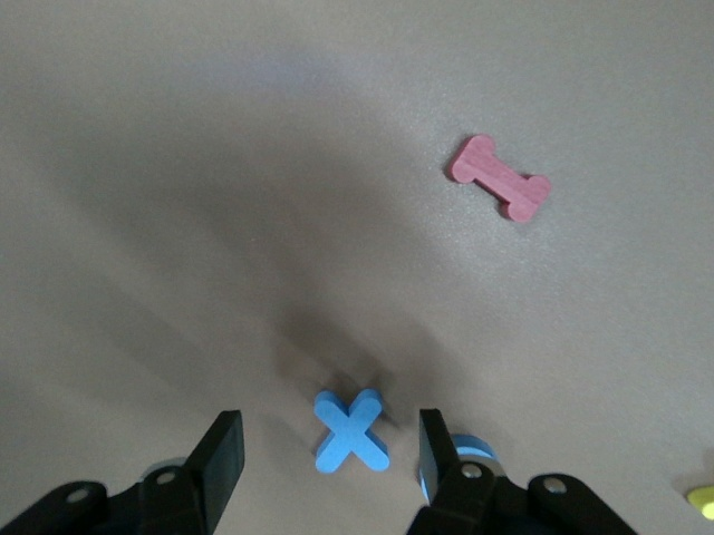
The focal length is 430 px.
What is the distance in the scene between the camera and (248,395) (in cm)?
16.7

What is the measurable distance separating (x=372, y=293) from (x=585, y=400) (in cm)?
9.3

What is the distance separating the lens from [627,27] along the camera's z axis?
13.7cm

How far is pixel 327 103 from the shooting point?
5.66 inches

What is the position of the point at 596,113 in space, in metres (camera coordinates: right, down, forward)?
(0.079, -0.052, 0.143)

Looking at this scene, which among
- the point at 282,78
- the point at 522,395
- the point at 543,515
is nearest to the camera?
the point at 543,515

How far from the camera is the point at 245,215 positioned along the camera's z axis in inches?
5.98

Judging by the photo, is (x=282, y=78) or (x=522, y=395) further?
(x=522, y=395)

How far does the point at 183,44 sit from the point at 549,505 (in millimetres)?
168

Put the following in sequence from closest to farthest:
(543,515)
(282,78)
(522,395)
(543,515), (282,78), (522,395)

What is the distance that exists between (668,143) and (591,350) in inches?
3.03

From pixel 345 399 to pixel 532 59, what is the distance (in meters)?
0.14

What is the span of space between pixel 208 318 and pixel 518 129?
0.13 meters

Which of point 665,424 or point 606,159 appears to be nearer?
point 606,159

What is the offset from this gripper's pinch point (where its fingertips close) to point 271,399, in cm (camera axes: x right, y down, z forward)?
(-2.3, -0.9, 0.3)

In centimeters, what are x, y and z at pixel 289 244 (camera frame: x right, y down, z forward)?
(-2.5, -0.9, 15.4)

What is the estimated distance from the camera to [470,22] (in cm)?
13.8

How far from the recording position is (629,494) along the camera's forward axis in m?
0.17

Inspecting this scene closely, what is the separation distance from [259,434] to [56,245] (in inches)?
4.06

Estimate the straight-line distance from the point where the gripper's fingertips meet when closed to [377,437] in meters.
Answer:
0.02

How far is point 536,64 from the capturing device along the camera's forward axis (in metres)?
0.14

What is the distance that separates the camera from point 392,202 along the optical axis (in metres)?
0.15

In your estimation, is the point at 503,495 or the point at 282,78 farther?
the point at 282,78

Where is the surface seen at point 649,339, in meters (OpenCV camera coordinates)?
(0.108, 0.026, 0.159)

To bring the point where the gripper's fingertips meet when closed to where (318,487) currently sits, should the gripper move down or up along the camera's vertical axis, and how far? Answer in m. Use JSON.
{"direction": "down", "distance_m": 0.029}

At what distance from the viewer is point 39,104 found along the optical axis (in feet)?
0.47

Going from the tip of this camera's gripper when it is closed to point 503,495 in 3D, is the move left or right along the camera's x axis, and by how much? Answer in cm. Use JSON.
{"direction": "right", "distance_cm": 4.7}
